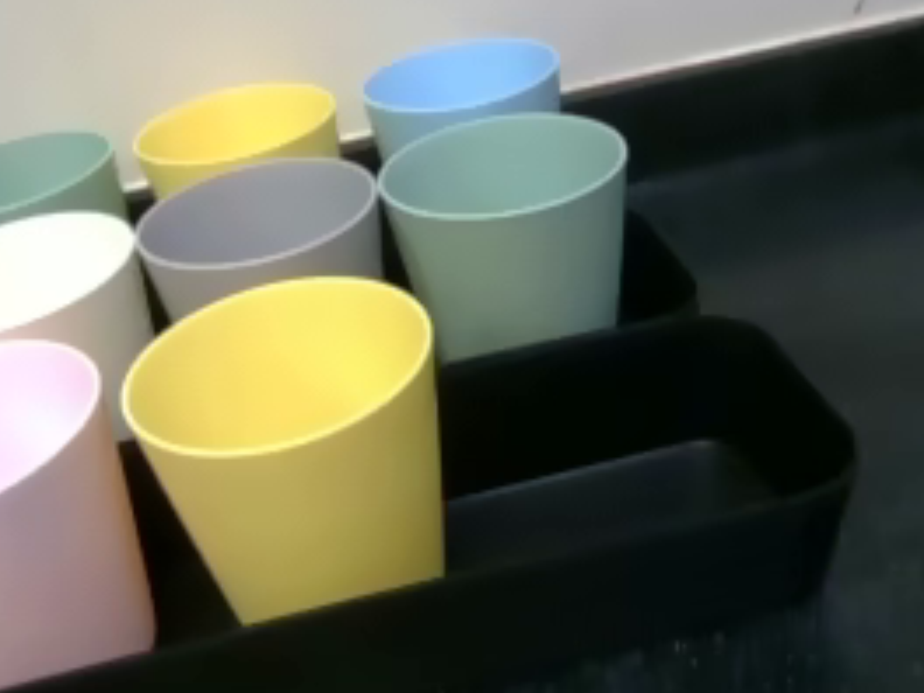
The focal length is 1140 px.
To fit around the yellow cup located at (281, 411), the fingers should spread 63 mm.
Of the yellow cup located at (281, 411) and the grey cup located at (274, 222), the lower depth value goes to the yellow cup.
